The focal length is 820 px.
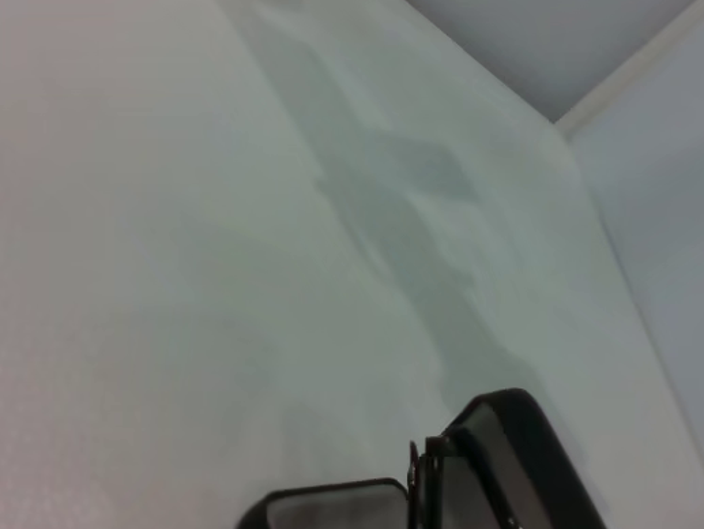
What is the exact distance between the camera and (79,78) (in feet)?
1.081

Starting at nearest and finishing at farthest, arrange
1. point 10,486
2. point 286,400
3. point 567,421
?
point 10,486, point 286,400, point 567,421

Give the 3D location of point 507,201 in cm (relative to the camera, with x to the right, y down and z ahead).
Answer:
(10.9, -4.5, 57.8)

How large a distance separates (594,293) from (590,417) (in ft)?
0.467

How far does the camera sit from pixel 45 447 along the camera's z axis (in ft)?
0.738

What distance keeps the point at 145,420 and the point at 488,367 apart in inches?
8.46

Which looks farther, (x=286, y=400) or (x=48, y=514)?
(x=286, y=400)

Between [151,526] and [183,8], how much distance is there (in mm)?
272

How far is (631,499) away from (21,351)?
1.118ft

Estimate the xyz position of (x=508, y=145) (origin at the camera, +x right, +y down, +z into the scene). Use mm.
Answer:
(124, -94, 651)

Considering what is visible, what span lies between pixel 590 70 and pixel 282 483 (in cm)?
54.6

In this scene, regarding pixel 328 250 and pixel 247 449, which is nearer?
pixel 247 449

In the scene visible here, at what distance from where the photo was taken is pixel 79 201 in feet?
0.950

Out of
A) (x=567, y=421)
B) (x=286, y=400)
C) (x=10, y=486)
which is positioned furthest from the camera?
(x=567, y=421)

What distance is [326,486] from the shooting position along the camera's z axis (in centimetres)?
28.6

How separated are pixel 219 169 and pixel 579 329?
0.934 ft

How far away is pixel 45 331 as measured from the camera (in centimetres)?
24.7

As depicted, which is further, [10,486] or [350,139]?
[350,139]

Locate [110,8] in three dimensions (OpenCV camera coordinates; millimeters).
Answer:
(-105, -112, 373)

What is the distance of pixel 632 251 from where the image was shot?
2.135 feet

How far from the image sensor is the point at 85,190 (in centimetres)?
29.5

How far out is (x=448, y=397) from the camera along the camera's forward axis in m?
0.380

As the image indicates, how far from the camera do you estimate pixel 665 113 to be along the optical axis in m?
0.663
